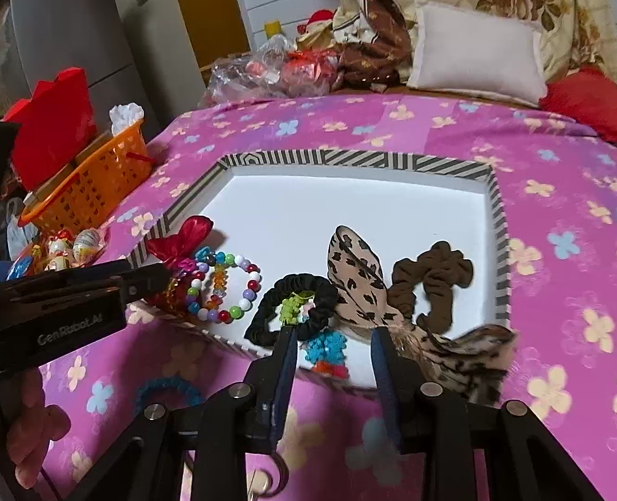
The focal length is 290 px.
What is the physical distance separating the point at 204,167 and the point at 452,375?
0.473 meters

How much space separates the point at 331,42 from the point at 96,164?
78.3 centimetres

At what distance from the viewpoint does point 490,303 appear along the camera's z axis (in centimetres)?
16.2

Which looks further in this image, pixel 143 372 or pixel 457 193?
pixel 457 193

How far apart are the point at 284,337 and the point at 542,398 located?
0.165 m

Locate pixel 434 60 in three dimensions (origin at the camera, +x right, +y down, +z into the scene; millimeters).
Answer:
(339, -543, 619)

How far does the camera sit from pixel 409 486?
0.109 metres

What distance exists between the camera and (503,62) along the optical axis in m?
0.515

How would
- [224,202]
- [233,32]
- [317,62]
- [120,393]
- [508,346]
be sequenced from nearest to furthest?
[508,346] < [120,393] < [224,202] < [317,62] < [233,32]

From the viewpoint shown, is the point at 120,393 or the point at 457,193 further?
the point at 457,193

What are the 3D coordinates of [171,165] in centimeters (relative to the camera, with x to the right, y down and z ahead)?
(-27.7, -17.2, 51.4)

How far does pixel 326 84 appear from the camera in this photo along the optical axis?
0.722 m

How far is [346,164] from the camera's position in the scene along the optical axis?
0.304 m

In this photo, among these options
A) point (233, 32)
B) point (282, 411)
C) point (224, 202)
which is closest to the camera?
point (282, 411)

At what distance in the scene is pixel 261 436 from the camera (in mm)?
65

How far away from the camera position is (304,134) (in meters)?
0.454

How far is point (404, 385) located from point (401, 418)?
0.50 inches

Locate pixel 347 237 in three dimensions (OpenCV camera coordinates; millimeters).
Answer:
(24, -8, 176)

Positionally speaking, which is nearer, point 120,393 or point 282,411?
point 282,411

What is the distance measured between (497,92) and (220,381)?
0.845 meters

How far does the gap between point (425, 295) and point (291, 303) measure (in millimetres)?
97

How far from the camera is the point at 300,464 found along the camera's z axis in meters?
0.133

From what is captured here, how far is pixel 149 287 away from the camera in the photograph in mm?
155
